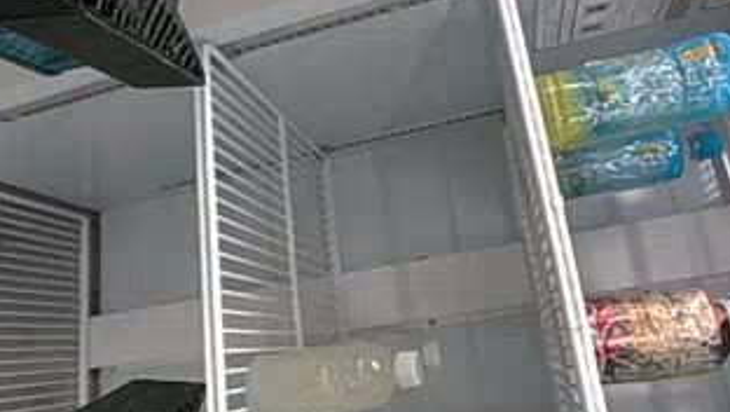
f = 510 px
From the camera's point of view, which is nearer: the spot at [536, 92] or the spot at [728, 228]? spot at [536, 92]
If I'm looking through this camera, how far away is the spot at [483, 354] (cm)? Digits only. 68.1
Camera distance of the spot at [525, 237] (cm)? Digits only. 67.5
what depth is the spot at [464, 225] at
Use cm. Digits only. 73.7
How much distance separates the camera from the spot at [459, 221] (cm)? Digits only. 74.1
Given 20 cm, is the spot at [611, 305] nearer the camera than that? No
If I drew a straight line from the spot at [483, 354] to the spot at [459, 221], how long would it be (cm)? Digits only. 19.2
